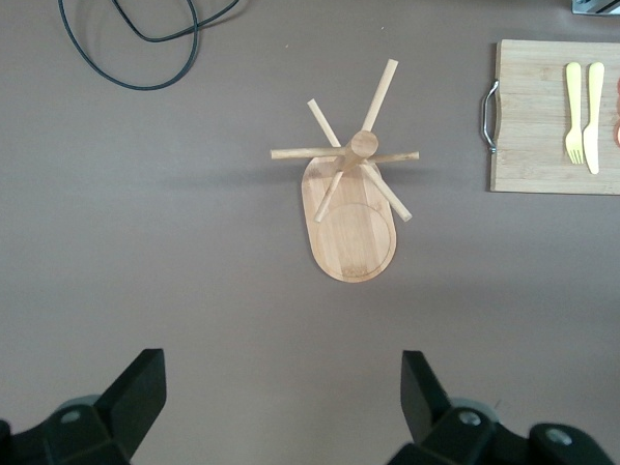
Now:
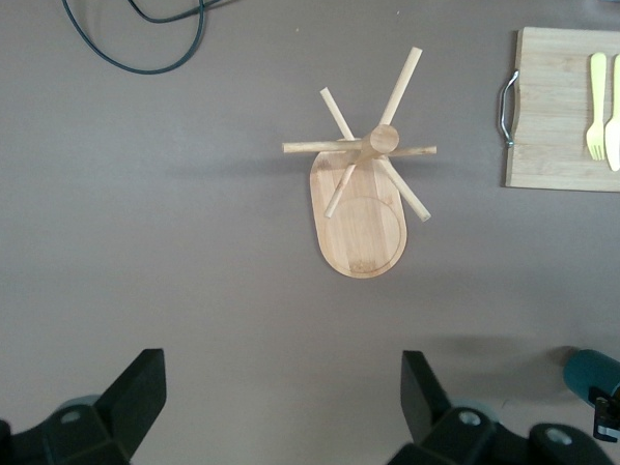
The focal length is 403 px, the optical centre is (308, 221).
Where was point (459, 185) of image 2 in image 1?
[446, 191]
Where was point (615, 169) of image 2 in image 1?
[594, 172]
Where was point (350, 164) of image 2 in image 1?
[338, 171]
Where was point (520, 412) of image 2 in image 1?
[513, 412]
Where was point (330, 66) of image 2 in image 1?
[318, 80]
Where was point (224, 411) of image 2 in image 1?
[222, 416]
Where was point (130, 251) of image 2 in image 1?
[128, 260]
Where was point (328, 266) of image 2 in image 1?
[320, 271]
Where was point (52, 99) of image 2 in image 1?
[53, 116]
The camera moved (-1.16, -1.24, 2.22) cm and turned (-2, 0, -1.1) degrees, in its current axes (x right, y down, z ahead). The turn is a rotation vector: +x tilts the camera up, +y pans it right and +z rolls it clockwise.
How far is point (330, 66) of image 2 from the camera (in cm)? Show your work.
Same point in image 1: (318, 80)
Lens distortion: small
With the camera's turn undone = (318, 80) rotated by (2, 0, 1.1) degrees = (321, 64)
Parallax in x = 321 - 330 = -9 px, too small to triangulate
Estimated depth ≈ 61.6 cm
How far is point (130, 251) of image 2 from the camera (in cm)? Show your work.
Same point in image 1: (128, 260)
Lens distortion: small
With the camera's turn undone = (128, 260) rotated by (2, 0, 1.1) degrees = (128, 242)
Parallax in y = 242 - 251 = -9 px, too small to triangulate
Estimated depth ≈ 63.5 cm
